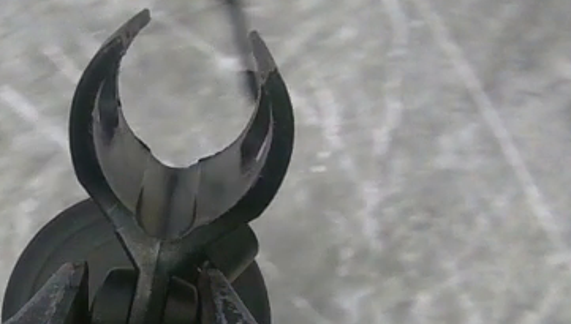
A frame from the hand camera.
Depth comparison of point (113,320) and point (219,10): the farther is point (219,10).
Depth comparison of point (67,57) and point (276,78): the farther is point (67,57).
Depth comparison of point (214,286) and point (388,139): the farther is point (388,139).
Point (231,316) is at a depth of 110 mm.
